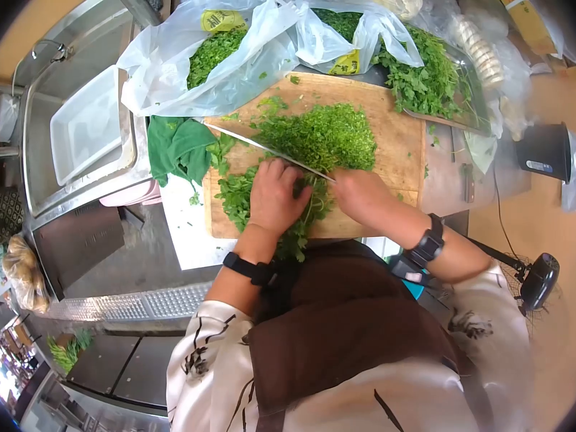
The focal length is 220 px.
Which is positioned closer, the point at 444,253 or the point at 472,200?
the point at 444,253

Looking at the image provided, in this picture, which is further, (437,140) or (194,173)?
(437,140)

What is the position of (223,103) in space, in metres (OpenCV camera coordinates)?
(-0.113, -0.198, 0.344)

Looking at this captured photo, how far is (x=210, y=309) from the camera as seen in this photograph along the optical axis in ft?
0.91

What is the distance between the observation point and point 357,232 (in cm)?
45.0

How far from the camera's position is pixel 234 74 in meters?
0.32

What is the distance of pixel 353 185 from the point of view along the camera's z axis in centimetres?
29.8

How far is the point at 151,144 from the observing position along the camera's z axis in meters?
0.37

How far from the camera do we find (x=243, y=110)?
38.1 cm

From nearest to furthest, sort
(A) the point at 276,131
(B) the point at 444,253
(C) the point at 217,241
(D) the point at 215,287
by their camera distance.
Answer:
1. (B) the point at 444,253
2. (D) the point at 215,287
3. (A) the point at 276,131
4. (C) the point at 217,241

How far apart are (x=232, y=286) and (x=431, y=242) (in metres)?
0.29

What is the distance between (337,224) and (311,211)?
0.07 m

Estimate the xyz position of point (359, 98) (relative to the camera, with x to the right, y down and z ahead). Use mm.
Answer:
(147, -244, 400)

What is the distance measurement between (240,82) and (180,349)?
42.6 cm

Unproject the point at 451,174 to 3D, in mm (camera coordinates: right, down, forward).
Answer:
(456, -118, 490)

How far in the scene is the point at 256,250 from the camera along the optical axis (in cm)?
32.6

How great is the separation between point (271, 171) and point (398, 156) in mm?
291

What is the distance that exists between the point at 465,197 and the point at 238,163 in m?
0.63

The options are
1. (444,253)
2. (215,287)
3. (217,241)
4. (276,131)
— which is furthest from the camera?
(217,241)

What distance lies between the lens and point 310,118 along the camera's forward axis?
39.0 centimetres

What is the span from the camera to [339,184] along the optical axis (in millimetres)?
313

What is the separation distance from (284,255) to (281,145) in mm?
201
